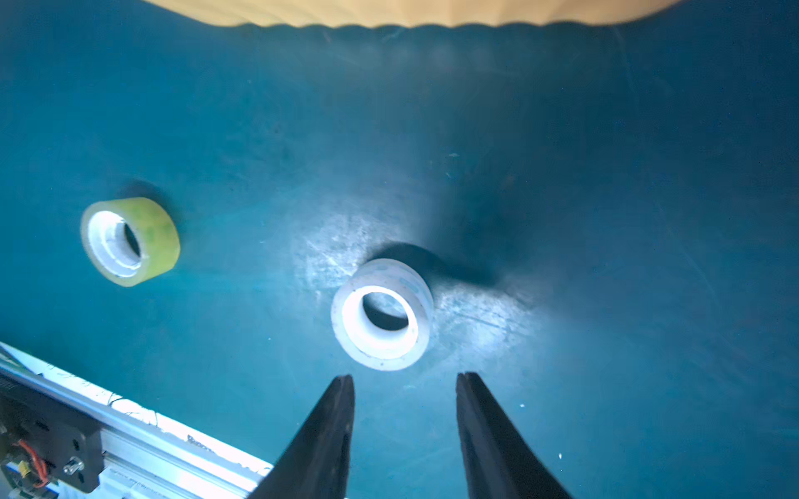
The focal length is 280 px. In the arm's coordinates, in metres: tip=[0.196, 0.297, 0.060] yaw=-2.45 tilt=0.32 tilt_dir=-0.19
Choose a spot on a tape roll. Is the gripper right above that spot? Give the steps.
Tape roll: pixel (126, 265)
Spot straight below the gripper: (413, 350)
Offset right in the image ≈ -0.163 m
Offset up in the image ≈ 0.024 m
Image right, in the arm's axes = (cos(yaw), sin(yaw)) = (cos(-2.45), sin(-2.45)) = (-0.770, -0.638)
Image up, in the arm's axes = (-sin(yaw), cos(yaw)) = (0.638, -0.770)
Move = offset right · image right + offset up · image up = -0.163 · (-0.770, -0.638) + 0.024 · (0.638, -0.770) = (0.141, 0.086) m
Goal = tip + move = (0.196, 0.297) + (0.141, 0.086) = (0.337, 0.383) m
Distance to move = √(0.141² + 0.086²) = 0.165 m
Lined up (within 0.02 m)? 0.165 ≥ 0.02, so no
